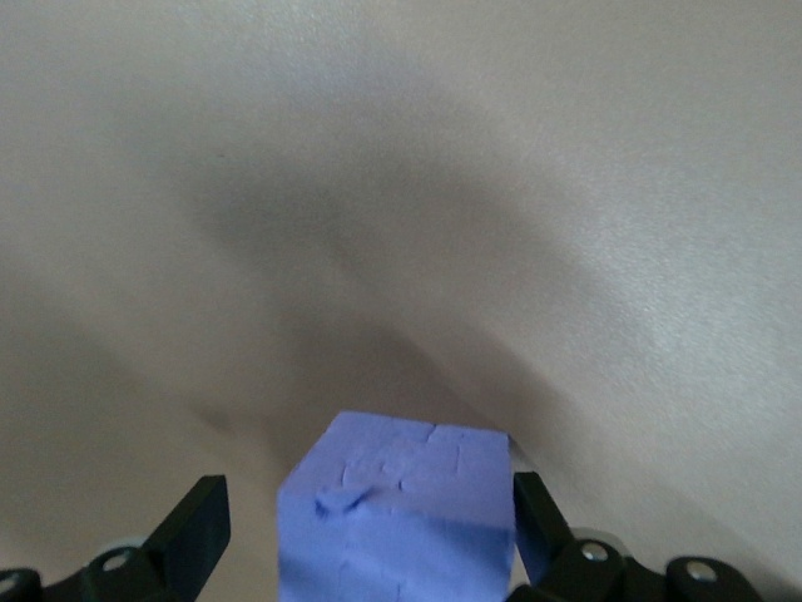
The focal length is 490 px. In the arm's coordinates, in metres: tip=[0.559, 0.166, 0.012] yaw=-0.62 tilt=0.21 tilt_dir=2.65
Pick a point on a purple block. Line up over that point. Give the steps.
Purple block: pixel (401, 516)
Going straight down, the gripper lands at: (372, 479)
Offset right in the picture ≈ 0.020 m
Offset up in the picture ≈ 0.017 m (as if seen from straight overhead; perspective puts the point's pixel below the landing spot)
Picture right, in the arm's axes = (cos(yaw), sin(yaw)) = (cos(-0.62), sin(-0.62)) = (0.814, -0.581)
Picture up, in the arm's axes = (-sin(yaw), cos(yaw)) = (0.581, 0.814)
Move = offset right × picture right + offset up × picture up = 0.020 × (0.814, -0.581) + 0.017 × (0.581, 0.814) = (0.026, 0.002) m
New position = tip + move = (0.559, 0.166) + (0.026, 0.002) = (0.585, 0.168) m
Distance to move = √(0.026² + 0.002²) = 0.026 m
Lined up already (within 0.02 m)? 0.026 ≥ 0.02, so no
